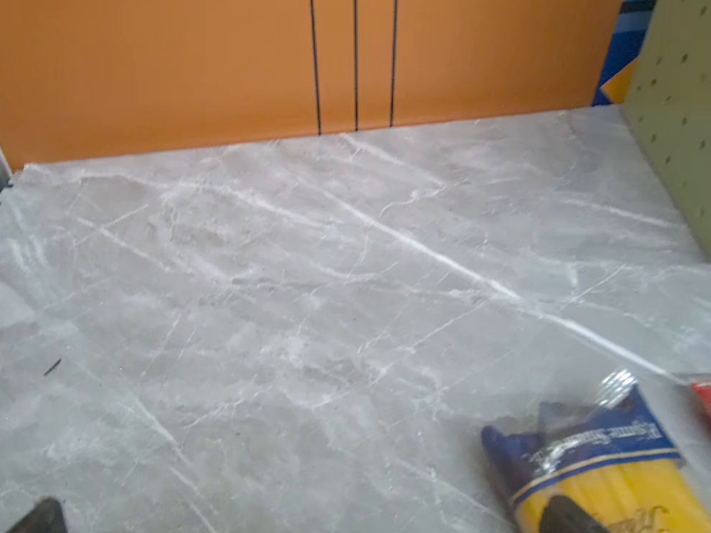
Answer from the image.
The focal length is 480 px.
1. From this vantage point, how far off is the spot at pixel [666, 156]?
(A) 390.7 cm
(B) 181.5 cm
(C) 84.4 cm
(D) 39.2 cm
D
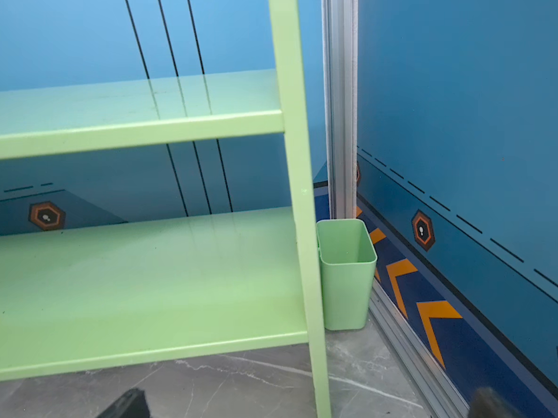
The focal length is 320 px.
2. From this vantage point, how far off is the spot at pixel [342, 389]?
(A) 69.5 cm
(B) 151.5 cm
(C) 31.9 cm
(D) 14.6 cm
C
